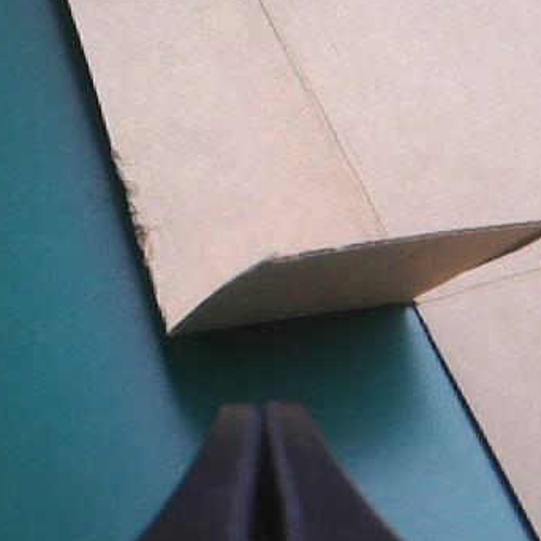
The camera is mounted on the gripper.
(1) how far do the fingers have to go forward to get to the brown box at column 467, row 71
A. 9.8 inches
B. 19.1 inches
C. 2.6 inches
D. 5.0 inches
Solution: A.
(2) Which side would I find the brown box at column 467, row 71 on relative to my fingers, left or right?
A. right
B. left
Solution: A.
